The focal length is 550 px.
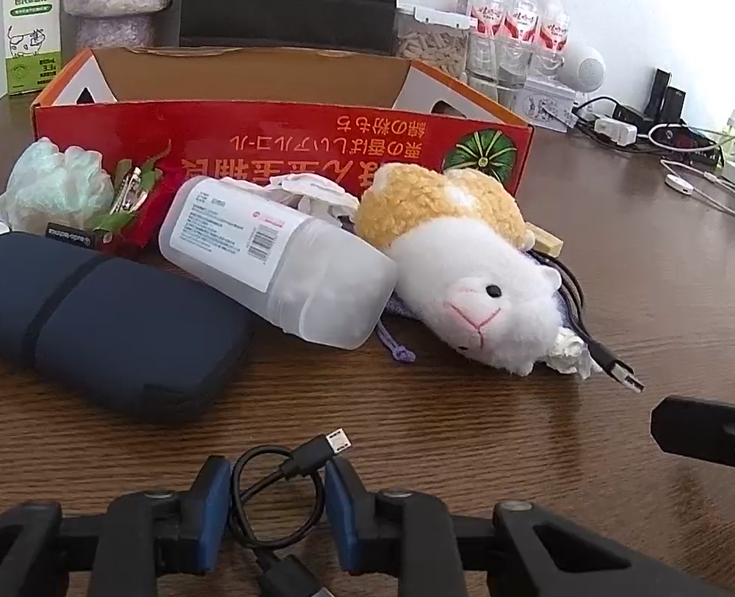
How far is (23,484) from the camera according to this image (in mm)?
148

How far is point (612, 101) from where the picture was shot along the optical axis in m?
0.862

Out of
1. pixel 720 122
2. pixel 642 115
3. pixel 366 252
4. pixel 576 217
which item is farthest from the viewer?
pixel 720 122

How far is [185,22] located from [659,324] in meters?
0.561

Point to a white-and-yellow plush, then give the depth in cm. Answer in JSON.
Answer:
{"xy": [466, 278], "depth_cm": 21.9}

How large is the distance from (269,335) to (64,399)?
9.2cm

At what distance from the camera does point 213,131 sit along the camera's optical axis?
0.297 metres

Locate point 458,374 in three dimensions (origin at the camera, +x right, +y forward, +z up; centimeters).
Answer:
(4.0, 23.8, -3.3)

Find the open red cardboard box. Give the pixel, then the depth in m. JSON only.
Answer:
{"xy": [285, 136], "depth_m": 0.313}

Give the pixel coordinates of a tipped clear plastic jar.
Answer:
[274, 255]

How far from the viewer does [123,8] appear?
509mm

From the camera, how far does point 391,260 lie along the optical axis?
233 mm

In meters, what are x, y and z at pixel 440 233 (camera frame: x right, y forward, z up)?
(0.032, 0.234, 0.028)

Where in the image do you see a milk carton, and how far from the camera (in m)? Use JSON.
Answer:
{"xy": [31, 4], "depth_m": 0.489}

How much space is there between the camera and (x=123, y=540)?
0.242ft

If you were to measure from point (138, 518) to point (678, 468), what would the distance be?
0.228m

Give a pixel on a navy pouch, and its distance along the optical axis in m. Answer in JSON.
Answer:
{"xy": [93, 321], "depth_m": 0.179}

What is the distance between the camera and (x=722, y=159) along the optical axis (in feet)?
2.812

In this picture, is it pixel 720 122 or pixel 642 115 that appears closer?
pixel 642 115

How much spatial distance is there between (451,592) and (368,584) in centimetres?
9.3

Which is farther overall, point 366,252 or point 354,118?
point 354,118

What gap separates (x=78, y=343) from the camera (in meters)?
0.172
